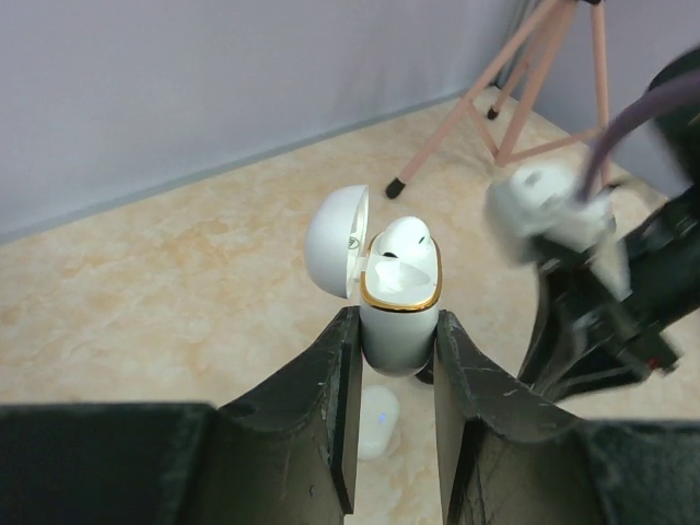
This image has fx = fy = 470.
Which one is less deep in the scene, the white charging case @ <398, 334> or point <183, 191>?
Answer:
The white charging case @ <398, 334>
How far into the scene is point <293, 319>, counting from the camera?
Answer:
0.481 metres
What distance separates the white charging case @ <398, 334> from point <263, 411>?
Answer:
0.057 metres
